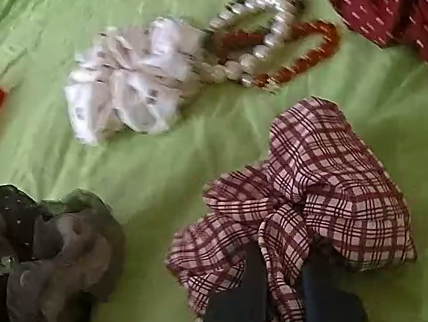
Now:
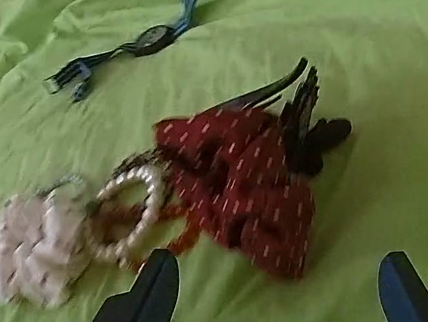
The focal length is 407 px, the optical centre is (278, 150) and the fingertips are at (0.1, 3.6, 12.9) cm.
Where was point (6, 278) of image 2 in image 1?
[98, 108]
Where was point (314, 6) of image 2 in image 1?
out of view
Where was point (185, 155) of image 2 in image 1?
out of view
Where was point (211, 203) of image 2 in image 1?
out of view
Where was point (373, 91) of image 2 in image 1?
out of view
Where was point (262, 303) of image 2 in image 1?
out of view
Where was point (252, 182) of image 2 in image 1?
out of view
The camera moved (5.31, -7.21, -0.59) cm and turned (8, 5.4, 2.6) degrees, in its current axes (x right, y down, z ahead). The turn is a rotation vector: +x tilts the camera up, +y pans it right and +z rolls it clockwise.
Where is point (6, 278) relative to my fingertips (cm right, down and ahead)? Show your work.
Match in image 1: (98, 108)
Lens distortion: too large to triangulate
Estimated depth: about 20.9 cm
Right of the camera: about -17.4 cm
Down from the camera: about 8.2 cm
Offset = (right, down, depth) - fingertips = (-17.4, 8.2, 20.9) - (0.1, 3.6, 12.9) = (-17.5, 4.6, 8.0) cm
If I closed now, would that point be between the fingertips? no
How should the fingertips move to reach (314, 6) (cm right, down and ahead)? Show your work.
Match in image 1: out of view, so can't triangulate
Estimated depth: about 31.5 cm
Right of the camera: about 2.9 cm
Down from the camera: about -11.7 cm
Offset = (right, down, depth) - fingertips = (2.9, -11.7, 31.5) - (0.1, 3.6, 12.9) = (2.8, -15.3, 18.6) cm
If I closed now, would that point be between the fingertips? no
